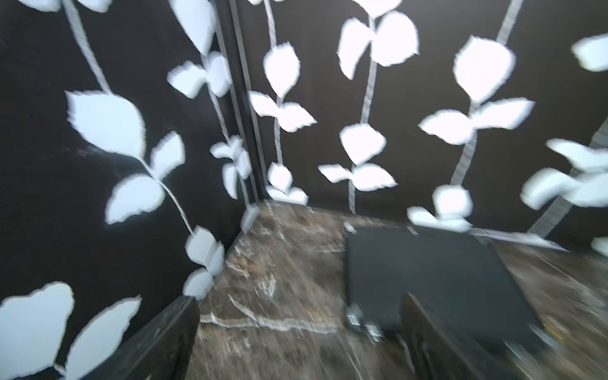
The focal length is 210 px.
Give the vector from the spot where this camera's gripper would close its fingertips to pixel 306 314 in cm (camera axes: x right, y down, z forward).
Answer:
(1.6, 19.0, 32.5)

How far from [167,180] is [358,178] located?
1.417 feet

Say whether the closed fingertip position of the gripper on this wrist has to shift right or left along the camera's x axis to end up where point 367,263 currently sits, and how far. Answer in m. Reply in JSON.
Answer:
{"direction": "right", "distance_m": 0.139}

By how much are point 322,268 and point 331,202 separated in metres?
0.19

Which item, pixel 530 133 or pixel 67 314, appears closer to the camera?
pixel 67 314

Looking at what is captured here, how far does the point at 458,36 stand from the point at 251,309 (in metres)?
0.60

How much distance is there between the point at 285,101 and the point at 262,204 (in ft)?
1.05

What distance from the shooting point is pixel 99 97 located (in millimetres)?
269

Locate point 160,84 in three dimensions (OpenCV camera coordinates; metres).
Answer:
(-0.221, -0.150, 0.341)

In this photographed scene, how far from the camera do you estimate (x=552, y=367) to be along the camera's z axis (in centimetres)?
33.5

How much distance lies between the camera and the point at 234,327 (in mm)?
410

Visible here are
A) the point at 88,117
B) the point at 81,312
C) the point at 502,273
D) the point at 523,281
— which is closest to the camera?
the point at 88,117

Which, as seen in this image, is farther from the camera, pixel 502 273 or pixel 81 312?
pixel 502 273

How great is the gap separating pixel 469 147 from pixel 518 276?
0.28m

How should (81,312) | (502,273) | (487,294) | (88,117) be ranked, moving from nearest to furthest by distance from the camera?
(88,117), (81,312), (487,294), (502,273)

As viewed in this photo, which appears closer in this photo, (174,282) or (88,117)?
(88,117)

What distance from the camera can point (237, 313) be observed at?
43.1 cm

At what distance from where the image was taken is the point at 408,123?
45.0 cm

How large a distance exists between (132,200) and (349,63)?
1.443 ft

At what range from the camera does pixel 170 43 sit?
13.63 inches

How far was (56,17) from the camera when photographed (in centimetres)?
22.4

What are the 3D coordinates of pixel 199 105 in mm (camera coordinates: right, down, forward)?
(-194, -145, 420)

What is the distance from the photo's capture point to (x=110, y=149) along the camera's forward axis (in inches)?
11.38

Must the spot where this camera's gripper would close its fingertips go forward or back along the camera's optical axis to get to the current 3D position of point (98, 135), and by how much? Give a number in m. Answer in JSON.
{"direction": "forward", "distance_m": 0.178}

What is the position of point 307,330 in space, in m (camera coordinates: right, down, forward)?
(0.016, 0.256, 0.398)

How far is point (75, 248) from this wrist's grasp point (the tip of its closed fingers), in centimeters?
33.2

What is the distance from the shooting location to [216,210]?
0.51 meters
